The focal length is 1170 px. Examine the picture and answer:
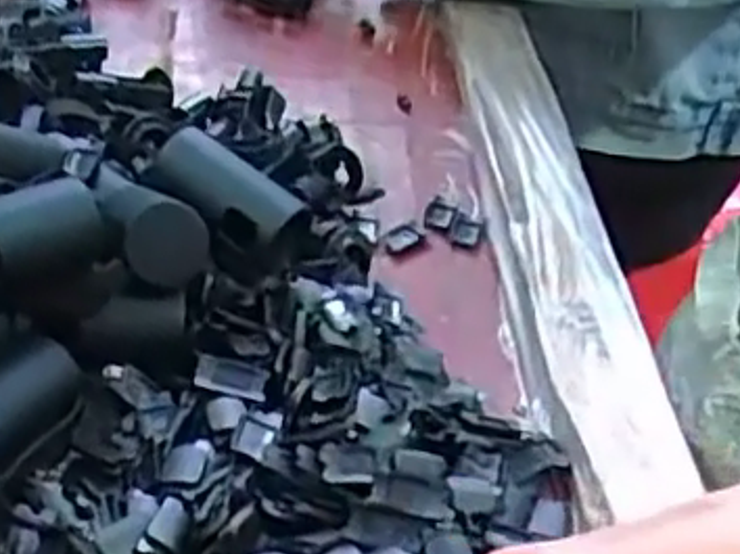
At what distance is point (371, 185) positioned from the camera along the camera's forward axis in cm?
55.8

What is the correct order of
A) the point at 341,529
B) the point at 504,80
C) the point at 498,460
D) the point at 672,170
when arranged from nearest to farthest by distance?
the point at 341,529 < the point at 498,460 < the point at 504,80 < the point at 672,170

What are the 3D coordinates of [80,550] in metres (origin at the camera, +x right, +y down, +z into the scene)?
(-0.085, 0.080, 0.334)

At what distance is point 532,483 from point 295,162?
0.600ft

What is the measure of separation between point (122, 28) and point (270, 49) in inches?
3.49

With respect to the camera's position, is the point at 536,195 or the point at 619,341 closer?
the point at 619,341

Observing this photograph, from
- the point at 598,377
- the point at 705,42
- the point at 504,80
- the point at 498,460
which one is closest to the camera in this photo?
the point at 498,460

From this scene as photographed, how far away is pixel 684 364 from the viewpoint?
1.551 ft

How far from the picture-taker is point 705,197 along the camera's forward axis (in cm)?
84.1

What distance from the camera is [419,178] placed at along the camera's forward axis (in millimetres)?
564

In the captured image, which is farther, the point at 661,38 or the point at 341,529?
the point at 661,38

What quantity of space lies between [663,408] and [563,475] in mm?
53

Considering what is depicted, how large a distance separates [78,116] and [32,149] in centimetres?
5.2

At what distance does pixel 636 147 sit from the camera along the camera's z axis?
0.780 m

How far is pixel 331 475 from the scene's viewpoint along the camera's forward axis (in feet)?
1.181

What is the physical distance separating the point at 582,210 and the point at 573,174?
0.112ft

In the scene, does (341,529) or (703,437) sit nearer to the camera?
(341,529)

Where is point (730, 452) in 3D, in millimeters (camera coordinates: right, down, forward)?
(126, 62, 421)

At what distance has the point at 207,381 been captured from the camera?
38.9cm

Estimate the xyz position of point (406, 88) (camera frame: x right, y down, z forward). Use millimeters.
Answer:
(19, -100, 633)

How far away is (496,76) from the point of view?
0.636 m

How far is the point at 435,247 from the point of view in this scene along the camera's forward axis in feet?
1.714

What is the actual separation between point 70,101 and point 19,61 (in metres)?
0.038
